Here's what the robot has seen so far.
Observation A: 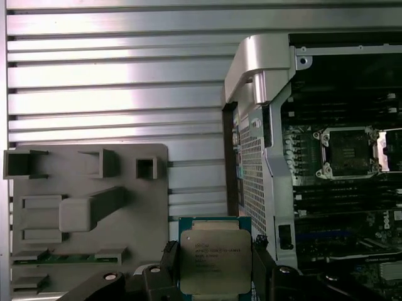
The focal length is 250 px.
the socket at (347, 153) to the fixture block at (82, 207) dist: 35cm.
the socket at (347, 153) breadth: 6cm.
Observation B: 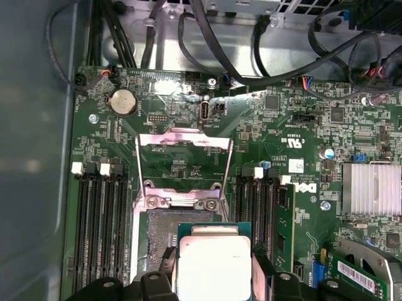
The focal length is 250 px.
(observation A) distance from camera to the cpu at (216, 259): 15cm.
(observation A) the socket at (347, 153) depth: 36cm.
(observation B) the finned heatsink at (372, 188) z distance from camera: 20cm.
